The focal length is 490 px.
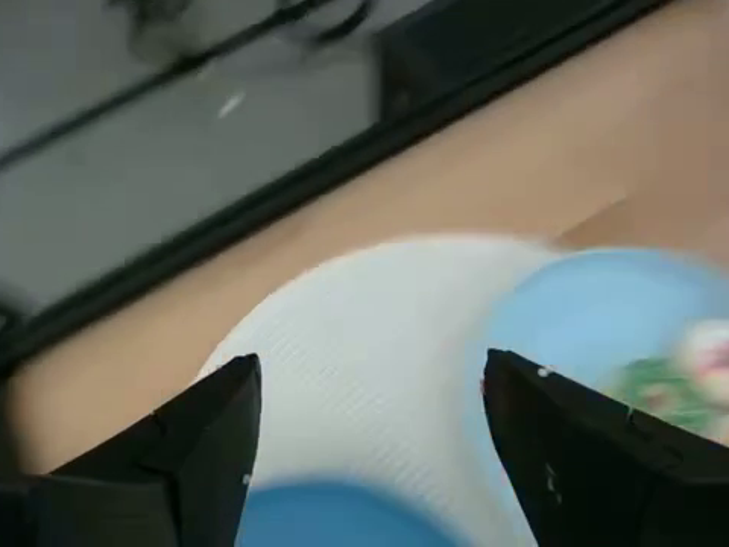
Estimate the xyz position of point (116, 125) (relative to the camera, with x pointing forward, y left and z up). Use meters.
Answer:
(1.332, 0.701, 0.418)

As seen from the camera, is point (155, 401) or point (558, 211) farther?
point (558, 211)

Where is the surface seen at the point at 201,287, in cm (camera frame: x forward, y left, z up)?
(32.7, 11.1, -1.0)

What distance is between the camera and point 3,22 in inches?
61.19

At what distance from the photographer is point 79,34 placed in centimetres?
151.4

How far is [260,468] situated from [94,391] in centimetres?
12.0

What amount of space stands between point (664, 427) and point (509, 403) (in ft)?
0.090

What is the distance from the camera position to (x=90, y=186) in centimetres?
126.1

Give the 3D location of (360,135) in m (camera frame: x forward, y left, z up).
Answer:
(0.349, 0.003, 0.097)

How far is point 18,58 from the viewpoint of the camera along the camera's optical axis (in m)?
1.480

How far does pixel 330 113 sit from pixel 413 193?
1.057 m

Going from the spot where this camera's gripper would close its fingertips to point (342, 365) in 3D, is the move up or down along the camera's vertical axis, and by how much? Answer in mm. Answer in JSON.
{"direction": "down", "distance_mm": 36}

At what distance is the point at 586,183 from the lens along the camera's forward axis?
34.9 cm

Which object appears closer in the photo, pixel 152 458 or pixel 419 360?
pixel 152 458

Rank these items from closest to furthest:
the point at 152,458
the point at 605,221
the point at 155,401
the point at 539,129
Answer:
the point at 152,458
the point at 155,401
the point at 605,221
the point at 539,129

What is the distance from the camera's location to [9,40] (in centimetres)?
151.9

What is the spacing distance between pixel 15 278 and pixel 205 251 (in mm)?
1134

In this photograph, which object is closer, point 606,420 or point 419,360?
point 606,420

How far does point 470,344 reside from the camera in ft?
1.006

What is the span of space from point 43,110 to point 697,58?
160.3 cm

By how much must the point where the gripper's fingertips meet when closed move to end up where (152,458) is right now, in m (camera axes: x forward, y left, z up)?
(-0.051, 0.027, -0.003)

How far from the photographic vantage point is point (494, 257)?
328 mm

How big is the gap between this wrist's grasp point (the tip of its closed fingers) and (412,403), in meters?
0.194

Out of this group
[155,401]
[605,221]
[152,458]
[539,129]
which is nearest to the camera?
[152,458]

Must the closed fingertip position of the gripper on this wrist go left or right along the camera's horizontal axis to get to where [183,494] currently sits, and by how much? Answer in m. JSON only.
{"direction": "left", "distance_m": 0.024}

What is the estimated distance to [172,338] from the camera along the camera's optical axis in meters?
0.313

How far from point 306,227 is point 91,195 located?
1.151 metres
